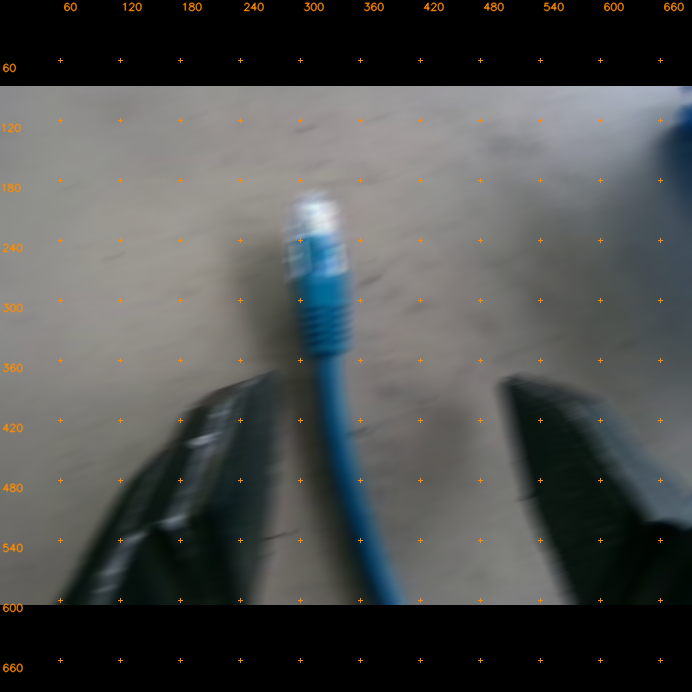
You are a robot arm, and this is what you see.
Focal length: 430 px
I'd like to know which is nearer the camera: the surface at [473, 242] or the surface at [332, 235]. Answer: surface at [332, 235]
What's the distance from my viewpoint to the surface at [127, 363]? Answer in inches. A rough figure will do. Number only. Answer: 4
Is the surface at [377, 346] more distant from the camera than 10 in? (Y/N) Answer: N
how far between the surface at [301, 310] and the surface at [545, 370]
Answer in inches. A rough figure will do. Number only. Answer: 3
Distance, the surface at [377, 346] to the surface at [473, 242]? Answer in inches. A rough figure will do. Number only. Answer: 2
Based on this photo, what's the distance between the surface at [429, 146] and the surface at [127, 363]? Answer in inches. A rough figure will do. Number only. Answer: 5
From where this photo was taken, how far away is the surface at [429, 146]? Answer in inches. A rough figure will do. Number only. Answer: 6
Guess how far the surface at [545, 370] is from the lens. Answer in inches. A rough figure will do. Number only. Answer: 5
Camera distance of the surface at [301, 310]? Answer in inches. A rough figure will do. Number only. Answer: 4
